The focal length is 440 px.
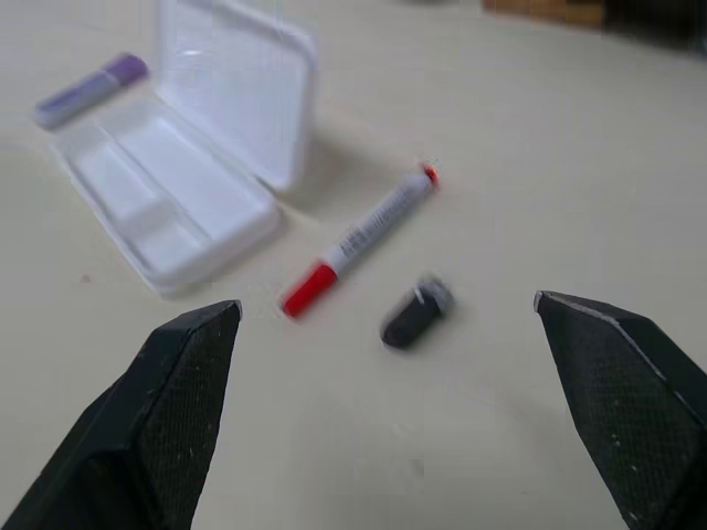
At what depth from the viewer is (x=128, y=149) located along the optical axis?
12.55 inches

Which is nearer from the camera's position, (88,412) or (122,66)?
(88,412)

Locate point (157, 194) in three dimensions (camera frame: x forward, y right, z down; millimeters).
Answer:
(282, -122, -45)

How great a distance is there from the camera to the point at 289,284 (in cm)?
23.8

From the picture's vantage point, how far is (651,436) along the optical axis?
6.4 cm

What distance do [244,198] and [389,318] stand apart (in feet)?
0.408

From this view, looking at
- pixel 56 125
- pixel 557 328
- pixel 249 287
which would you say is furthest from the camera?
pixel 56 125

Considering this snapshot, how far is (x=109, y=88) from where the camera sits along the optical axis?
0.383 m

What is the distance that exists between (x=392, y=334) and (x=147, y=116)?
27.4cm

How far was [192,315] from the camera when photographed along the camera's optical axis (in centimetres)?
8.8

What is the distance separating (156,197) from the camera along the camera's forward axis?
282mm

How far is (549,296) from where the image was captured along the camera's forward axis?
0.098 metres

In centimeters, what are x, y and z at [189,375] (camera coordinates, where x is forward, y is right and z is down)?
(7.2, -2.6, 1.9)

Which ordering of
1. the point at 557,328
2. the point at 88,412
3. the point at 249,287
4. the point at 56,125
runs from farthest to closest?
the point at 56,125 > the point at 249,287 > the point at 557,328 > the point at 88,412

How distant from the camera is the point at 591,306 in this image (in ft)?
0.275

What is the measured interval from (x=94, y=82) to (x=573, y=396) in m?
0.439

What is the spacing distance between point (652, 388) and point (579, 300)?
0.030 metres

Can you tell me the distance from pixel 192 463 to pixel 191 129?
285 millimetres

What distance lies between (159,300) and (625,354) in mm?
222

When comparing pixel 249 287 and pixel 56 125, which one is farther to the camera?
pixel 56 125

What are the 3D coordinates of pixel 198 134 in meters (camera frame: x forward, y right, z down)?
(0.305, -0.103, -0.092)

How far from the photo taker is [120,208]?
27.8cm

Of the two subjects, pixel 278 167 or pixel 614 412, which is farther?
pixel 278 167
